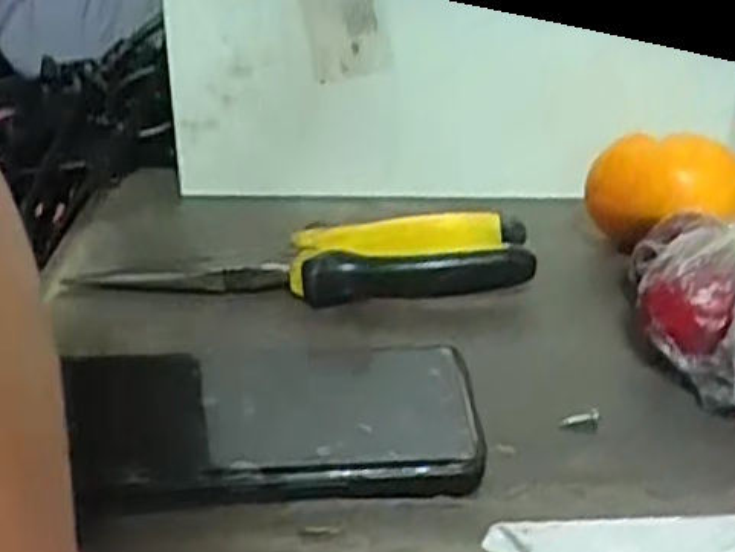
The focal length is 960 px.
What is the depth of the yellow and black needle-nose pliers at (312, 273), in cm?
40.0
